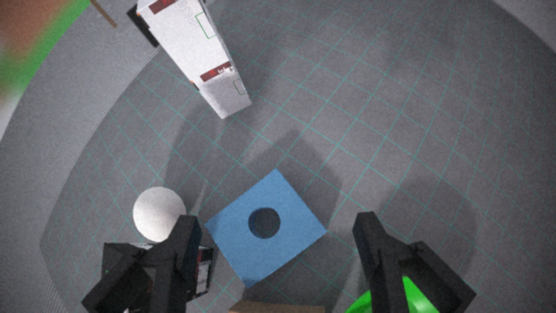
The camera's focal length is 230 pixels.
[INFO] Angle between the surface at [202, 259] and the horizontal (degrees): 90
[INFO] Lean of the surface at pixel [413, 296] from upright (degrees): 49
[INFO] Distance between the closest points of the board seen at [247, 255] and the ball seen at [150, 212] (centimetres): 1.7
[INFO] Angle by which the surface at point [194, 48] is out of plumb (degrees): 0
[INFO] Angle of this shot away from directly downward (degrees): 20
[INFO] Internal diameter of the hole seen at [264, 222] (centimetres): 2.2
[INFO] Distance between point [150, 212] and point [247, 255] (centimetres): 7.2
